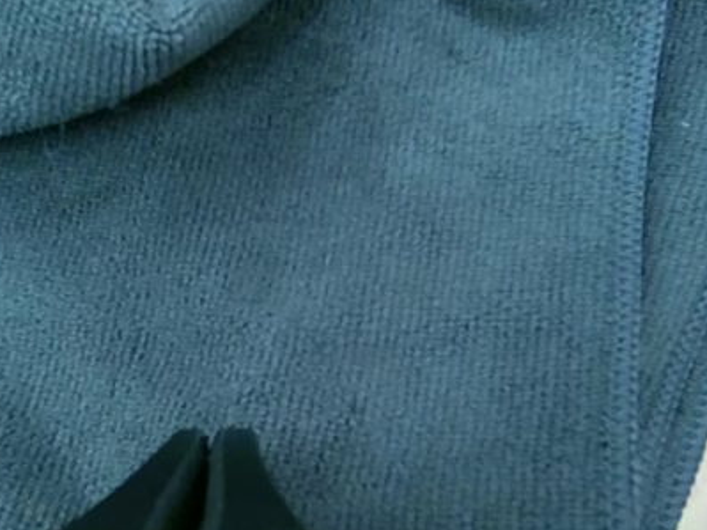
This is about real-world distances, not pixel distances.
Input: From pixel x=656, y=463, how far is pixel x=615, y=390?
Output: 0.7 inches
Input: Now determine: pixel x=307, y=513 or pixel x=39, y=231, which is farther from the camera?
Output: Pixel x=39, y=231
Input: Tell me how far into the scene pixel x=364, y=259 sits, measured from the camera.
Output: 5.7 inches
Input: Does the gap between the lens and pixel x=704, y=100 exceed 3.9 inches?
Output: Yep
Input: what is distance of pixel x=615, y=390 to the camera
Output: 5.3 inches
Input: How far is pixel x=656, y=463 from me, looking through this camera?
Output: 5.4 inches
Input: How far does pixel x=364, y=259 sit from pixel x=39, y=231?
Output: 2.8 inches
